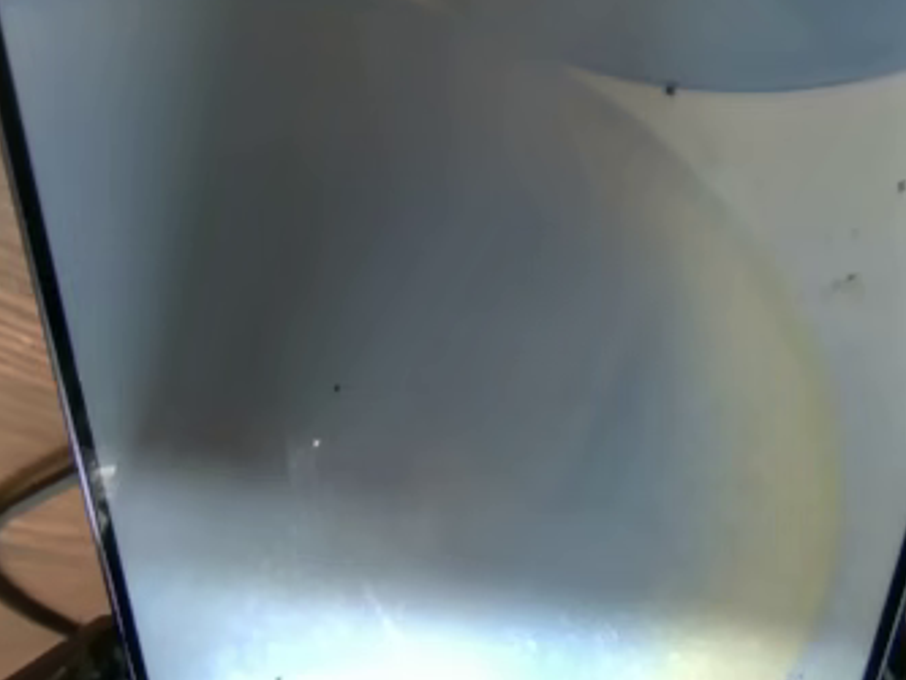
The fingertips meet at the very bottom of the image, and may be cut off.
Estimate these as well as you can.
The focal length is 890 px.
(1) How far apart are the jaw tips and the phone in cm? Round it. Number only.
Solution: 6
